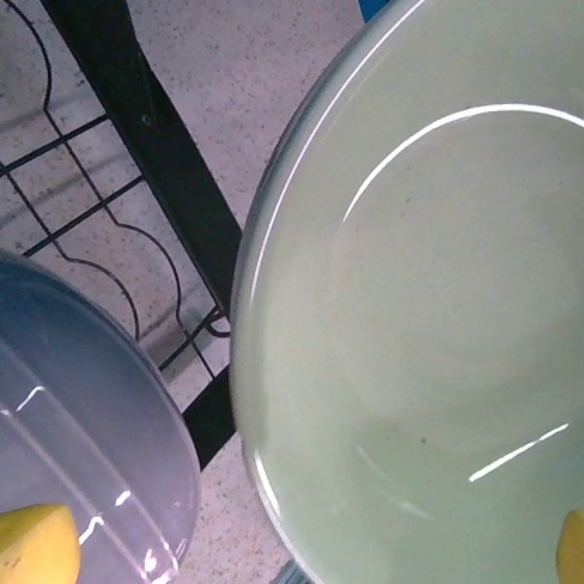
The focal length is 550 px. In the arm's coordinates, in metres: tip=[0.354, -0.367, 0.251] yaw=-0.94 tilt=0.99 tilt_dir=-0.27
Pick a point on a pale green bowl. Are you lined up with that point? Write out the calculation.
Pale green bowl: at (497, 315)
Going straight down, the gripper lands at: (107, 484)
Gap right in the picture ≈ 0.066 m
Gap up in the picture ≈ 0.043 m
Picture right, in the arm's axes = (cos(yaw), sin(yaw)) = (cos(-0.94), sin(-0.94)) = (0.590, -0.808)
Picture up, in the arm's axes = (-sin(yaw), cos(yaw)) = (0.808, 0.590)
Move = gap right × picture right + gap up × picture up = 0.066 × (0.590, -0.808) + 0.043 × (0.808, 0.590) = (0.074, -0.028) m
Target = tip + move = (0.354, -0.367) + (0.074, -0.028) = (0.428, -0.395) m
Length of the move = √(0.074² + (-0.028)²) = 0.079 m
Lined up (within 0.02 m)? 0.079 ≥ 0.02, so no
